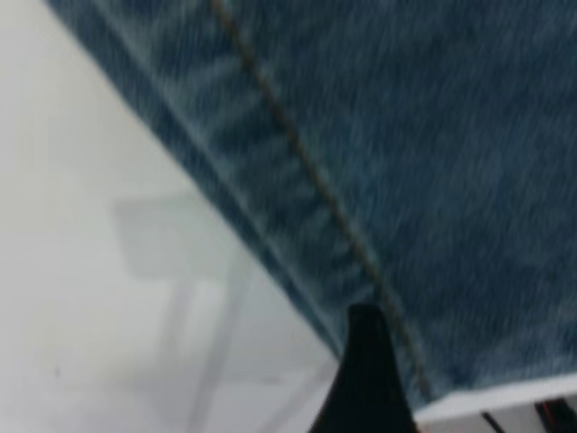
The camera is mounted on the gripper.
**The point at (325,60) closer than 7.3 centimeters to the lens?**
no

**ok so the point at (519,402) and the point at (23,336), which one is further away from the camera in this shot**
The point at (519,402) lies farther out.

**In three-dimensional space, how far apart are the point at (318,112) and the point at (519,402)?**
Just about 11.1 centimeters.

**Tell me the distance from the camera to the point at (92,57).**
It's roughly 9.9 centimeters from the lens.

